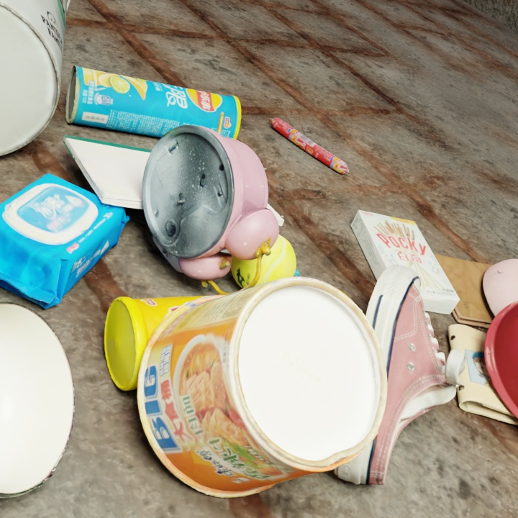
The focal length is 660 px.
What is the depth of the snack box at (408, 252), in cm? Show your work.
Edges: (373, 212), (434, 313)
True size across the view ≈ 14.2 cm
Size in pixels = √((434 − 373)² + (313 − 212)²) = 118 px
Depth = focal length × true size / size in pixels = 660 × 14.2 / 118 = 79.4 cm
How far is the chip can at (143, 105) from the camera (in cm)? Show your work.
Edges: (67, 93), (240, 126)
True size across the view ≈ 22.4 cm
Size in pixels = √((240 − 67)² + (126 − 93)²) = 176 px
Depth = focal length × true size / size in pixels = 660 × 22.4 / 176 = 84.0 cm
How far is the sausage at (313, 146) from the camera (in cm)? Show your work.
Edges: (269, 119), (348, 172)
True size across the view ≈ 14.1 cm
Size in pixels = √((348 − 269)² + (172 − 119)²) = 95 px
Depth = focal length × true size / size in pixels = 660 × 14.1 / 95 = 98.0 cm
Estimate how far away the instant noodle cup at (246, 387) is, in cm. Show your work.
Edges: (137, 387), (386, 387)
True size across the view ≈ 17.0 cm
Size in pixels = 386 − 137 = 249 px
Depth = focal length × true size / size in pixels = 660 × 17.0 / 249 = 45.1 cm
